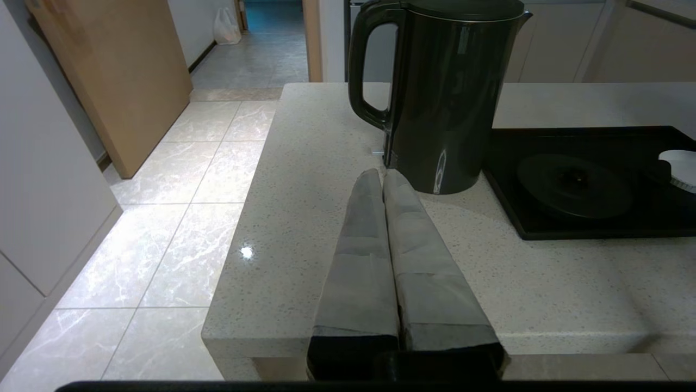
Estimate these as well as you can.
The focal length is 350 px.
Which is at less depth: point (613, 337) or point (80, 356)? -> point (613, 337)
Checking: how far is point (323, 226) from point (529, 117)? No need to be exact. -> 47cm
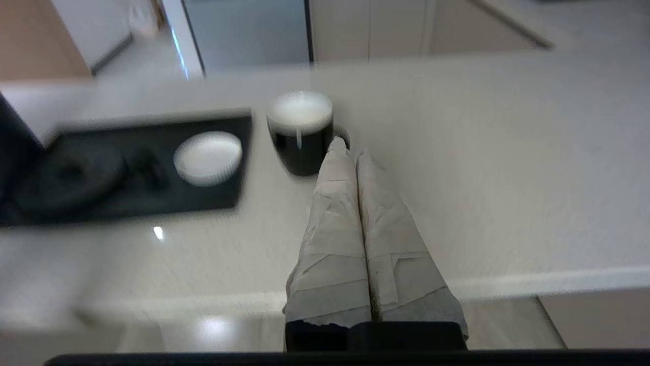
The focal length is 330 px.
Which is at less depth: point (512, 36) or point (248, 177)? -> point (248, 177)
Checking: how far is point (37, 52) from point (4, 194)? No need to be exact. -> 250cm
